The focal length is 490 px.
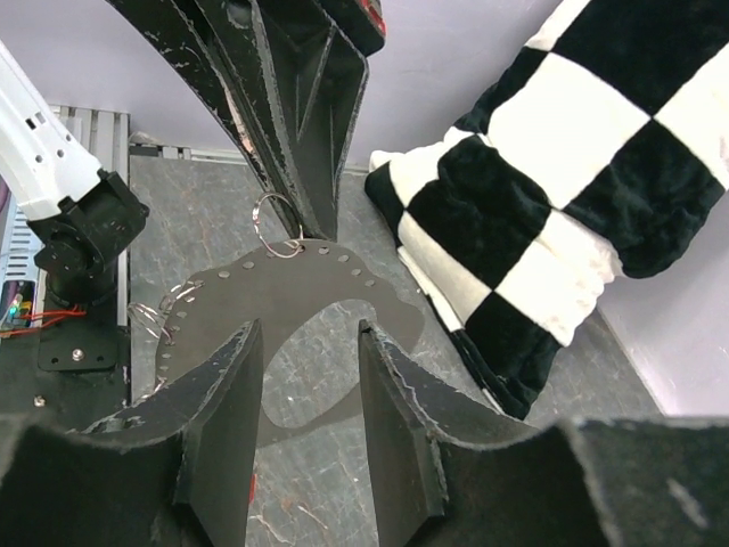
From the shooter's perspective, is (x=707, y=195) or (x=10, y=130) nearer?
(x=10, y=130)

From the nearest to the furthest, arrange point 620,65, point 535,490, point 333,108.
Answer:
point 535,490
point 333,108
point 620,65

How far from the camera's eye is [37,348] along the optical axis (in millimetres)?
441

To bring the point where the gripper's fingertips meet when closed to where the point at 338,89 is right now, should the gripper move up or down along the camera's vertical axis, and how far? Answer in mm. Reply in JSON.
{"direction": "up", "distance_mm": 89}

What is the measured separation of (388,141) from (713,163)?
18.32 inches

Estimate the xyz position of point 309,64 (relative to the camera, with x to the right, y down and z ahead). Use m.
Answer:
(-0.020, -0.075, 0.176)

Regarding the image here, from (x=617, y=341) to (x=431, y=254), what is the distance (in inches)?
13.92

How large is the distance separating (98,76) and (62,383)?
0.428 m

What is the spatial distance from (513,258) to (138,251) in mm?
444

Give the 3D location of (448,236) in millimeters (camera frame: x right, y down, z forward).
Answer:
(104, -47, 636)

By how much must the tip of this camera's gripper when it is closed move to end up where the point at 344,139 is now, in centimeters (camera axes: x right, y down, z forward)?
(0.9, -6.9, 4.1)

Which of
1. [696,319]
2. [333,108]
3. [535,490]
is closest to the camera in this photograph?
[535,490]

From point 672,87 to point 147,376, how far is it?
0.626 m

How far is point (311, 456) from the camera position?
0.492 metres

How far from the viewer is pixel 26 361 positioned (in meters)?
0.431

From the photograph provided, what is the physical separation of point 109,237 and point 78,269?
0.130 feet

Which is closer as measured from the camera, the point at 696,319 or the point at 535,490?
the point at 535,490

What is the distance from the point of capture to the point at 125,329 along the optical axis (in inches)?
19.43

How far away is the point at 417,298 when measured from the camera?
26.91 inches

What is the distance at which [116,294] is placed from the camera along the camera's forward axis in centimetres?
50.4

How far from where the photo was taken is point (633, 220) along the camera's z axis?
59.3 cm

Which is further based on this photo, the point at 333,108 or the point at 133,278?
the point at 133,278

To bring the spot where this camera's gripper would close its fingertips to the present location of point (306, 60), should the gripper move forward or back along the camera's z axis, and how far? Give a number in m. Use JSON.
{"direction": "forward", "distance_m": 0.028}

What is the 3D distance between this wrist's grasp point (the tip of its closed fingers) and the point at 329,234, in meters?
0.041

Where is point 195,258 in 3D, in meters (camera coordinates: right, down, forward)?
(-0.206, -0.019, 0.583)

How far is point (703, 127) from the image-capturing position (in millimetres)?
558

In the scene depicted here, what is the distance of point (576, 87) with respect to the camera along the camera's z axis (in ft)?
1.947
